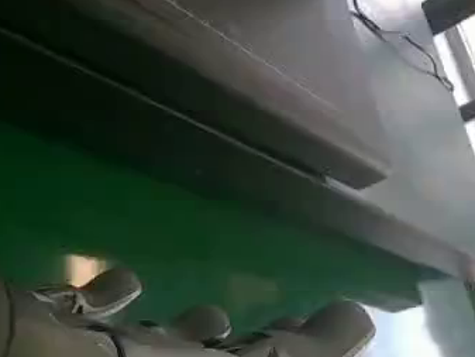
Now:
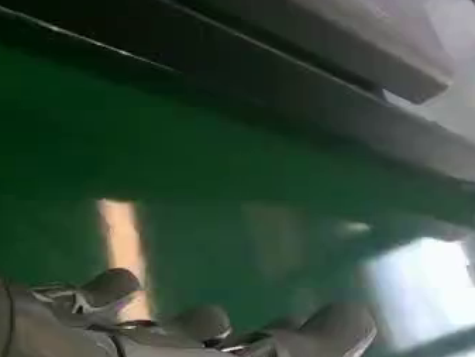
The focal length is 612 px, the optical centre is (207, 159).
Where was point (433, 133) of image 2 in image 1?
[374, 215]
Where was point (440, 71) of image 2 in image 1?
[379, 161]
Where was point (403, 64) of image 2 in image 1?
[342, 153]
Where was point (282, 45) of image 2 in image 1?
[222, 127]
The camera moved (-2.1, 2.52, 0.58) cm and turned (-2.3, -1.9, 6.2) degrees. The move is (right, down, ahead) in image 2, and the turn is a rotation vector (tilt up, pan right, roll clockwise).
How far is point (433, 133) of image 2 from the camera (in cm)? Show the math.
Match in image 1: (374, 215)
Lens distortion: small
Corrected for the turn = (374, 215) rotated by (2.3, 1.9, -6.2) degrees = (399, 171)
Shift in y = 171 - 133 = 38 px
Pixels from centre = 171 - 159 = 12 px
Depth = (focal length × move down - pixels from centre × move ahead) / shift = (612 × 2.52 - 12 × 0.58) / 38 = (1542.24 - 6.96) / 38 = 1535.28 / 38 = 40.4 cm
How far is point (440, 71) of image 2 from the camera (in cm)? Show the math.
Match in image 1: (379, 161)
Lens distortion: small
Corrected for the turn = (379, 161) rotated by (2.3, 1.9, -6.2) degrees = (399, 116)
Shift in y = 116 - 71 = 45 px
Pixels from centre = 116 - 159 = -43 px
Depth = (focal length × move down - pixels from centre × move ahead) / shift = (612 × 2.52 - (-43) × 0.58) / 45 = (1542.24 - (-24.94)) / 45 = 1567.18 / 45 = 34.8 cm
